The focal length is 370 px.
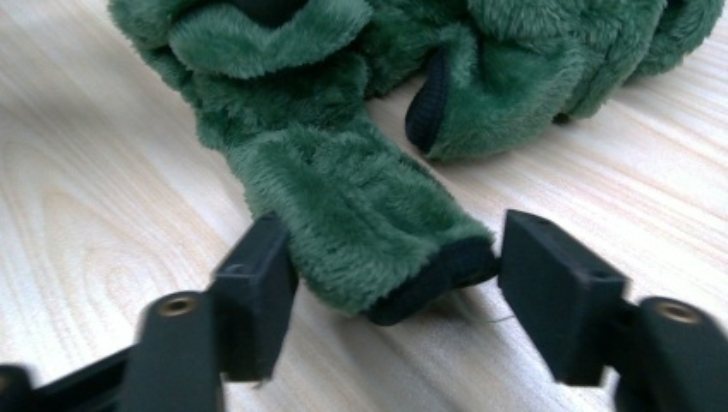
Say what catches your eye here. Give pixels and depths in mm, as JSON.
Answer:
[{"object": "table", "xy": [103, 172], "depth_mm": 155}]

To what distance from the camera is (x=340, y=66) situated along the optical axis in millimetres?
123

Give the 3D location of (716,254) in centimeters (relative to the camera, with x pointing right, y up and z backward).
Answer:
(11.3, -1.6, -11.9)

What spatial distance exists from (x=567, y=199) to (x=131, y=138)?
0.591 feet

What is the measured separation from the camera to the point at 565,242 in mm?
73

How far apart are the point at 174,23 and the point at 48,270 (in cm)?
9.9

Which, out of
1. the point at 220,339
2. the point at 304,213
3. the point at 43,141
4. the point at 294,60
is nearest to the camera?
the point at 220,339

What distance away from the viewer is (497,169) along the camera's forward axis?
141mm

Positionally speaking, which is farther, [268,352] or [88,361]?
[88,361]

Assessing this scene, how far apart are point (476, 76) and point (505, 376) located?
9.9cm

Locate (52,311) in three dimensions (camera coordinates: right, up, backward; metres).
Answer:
(-0.106, -0.036, -0.126)

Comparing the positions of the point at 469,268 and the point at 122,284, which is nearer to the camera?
the point at 469,268

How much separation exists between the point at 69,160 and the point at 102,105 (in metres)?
0.032

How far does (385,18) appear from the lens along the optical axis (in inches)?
5.25

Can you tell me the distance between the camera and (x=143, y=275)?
130mm

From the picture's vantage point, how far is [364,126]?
124 mm

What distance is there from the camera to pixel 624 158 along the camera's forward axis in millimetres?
139

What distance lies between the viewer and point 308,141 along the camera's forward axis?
0.105m
